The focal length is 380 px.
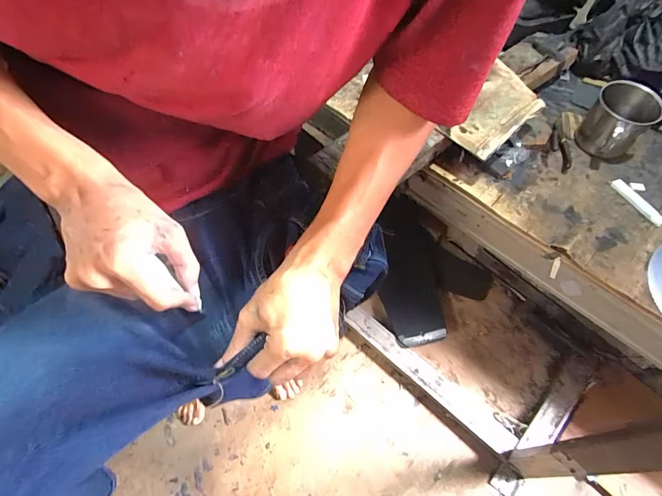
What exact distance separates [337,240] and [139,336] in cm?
20.7

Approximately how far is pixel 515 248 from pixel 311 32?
0.410 metres

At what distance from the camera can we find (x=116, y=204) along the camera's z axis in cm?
31.4

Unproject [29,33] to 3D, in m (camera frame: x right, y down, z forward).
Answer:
(-0.187, -0.133, 0.258)

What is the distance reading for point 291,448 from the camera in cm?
110.8

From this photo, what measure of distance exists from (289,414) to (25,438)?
91.2 cm

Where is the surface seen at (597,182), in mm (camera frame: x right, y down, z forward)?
(369, -90, 517)

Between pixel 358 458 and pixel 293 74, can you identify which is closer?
pixel 293 74

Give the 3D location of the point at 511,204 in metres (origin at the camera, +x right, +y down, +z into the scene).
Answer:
(0.241, -0.057, 0.500)

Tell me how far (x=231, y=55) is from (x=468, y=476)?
118.7 cm

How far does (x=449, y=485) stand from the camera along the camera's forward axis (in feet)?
3.386

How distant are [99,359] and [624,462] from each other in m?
0.855

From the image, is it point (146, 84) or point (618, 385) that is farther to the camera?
point (618, 385)

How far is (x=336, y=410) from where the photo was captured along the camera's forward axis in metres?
1.157

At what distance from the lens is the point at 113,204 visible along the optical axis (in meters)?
0.313

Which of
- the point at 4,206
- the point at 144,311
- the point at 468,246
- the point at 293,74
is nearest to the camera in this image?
the point at 293,74

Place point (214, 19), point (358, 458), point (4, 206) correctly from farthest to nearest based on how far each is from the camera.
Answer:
point (4, 206) > point (358, 458) > point (214, 19)

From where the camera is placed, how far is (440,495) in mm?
1024

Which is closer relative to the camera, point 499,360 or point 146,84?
point 146,84

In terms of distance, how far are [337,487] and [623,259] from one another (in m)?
0.954

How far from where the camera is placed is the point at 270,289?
1.130 ft

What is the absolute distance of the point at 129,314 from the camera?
37.8 centimetres

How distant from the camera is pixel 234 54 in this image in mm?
260
